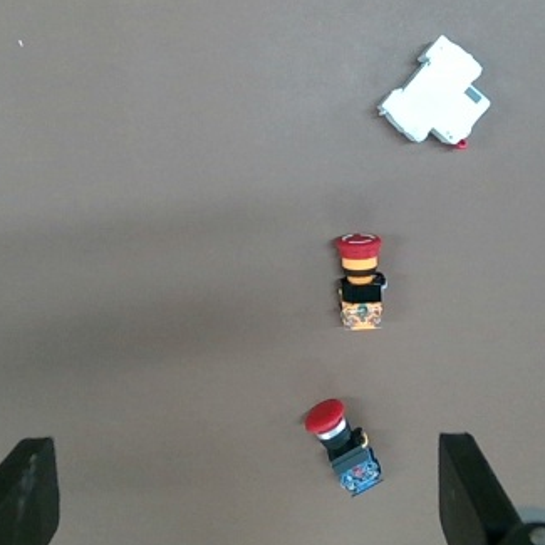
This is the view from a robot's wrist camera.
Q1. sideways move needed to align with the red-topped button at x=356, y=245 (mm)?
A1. Estimate: 68 mm to the right.

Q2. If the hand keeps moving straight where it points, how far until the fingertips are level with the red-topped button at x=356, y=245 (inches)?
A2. 14.6 in from the fingertips.

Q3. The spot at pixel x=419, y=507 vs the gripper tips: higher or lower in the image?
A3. In the image, the spot at pixel x=419, y=507 appears lower than the gripper tips.

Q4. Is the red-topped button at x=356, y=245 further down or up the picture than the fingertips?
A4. In the picture, the red-topped button at x=356, y=245 appears further up.

